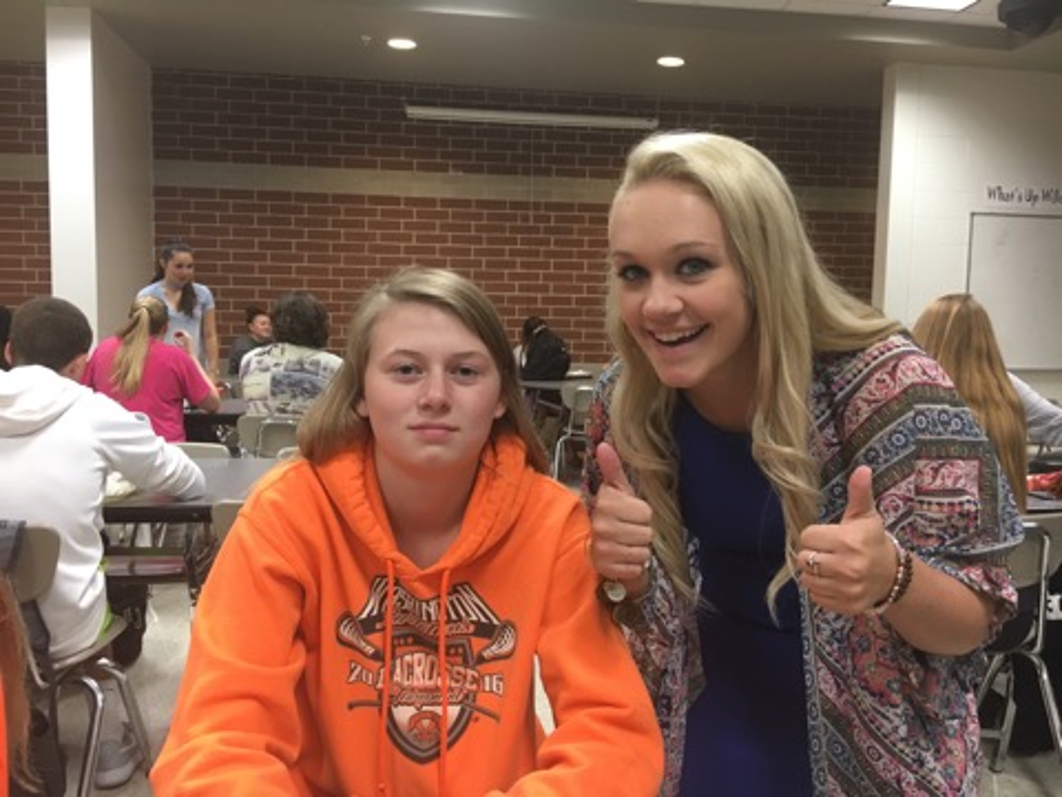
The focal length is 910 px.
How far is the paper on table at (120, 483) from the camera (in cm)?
264.5
